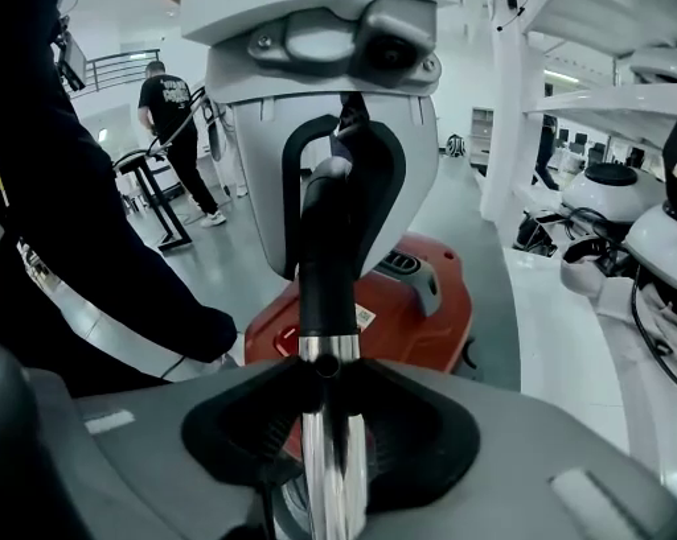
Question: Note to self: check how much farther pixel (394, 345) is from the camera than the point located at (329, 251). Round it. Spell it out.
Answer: Four centimetres

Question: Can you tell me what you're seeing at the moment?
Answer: A grey gripper with black pads and a shiny metal rod is in front of a red object on the floor of a bright white room, with a person in dark clothes close by on the left, another person standing further back, and shelves of white equipment on the right.

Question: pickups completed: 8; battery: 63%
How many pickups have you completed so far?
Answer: 8 pickups

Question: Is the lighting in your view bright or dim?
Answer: The room is brightly lit, though the dark clothing on the left shows little detail.

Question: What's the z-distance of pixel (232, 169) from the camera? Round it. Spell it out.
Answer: Two hundred forty-one centimetres

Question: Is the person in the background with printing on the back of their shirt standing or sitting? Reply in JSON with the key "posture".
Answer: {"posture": "standing"}

